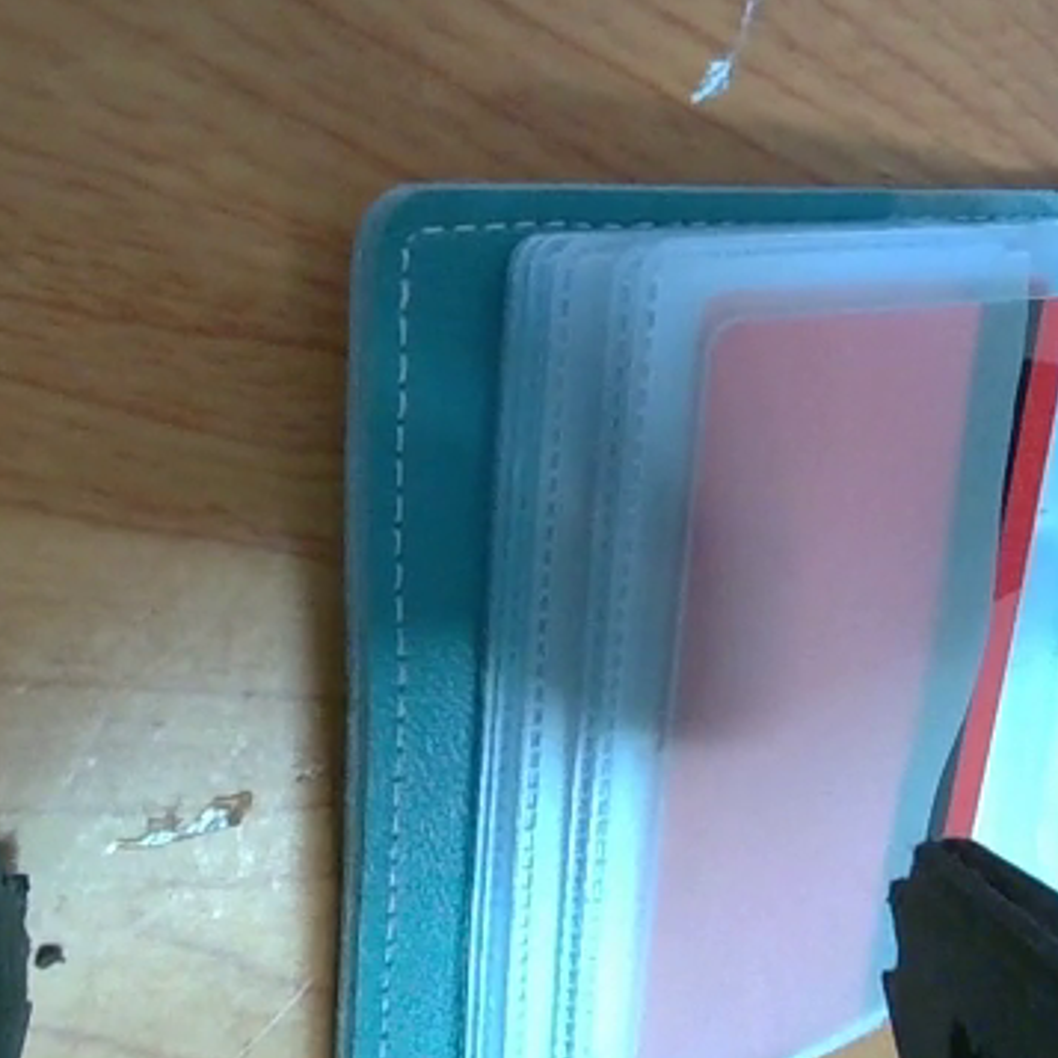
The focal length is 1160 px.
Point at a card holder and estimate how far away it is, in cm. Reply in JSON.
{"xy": [594, 368], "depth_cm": 9.4}
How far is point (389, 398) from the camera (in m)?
0.097
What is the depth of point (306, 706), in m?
0.106
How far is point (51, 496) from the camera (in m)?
0.090
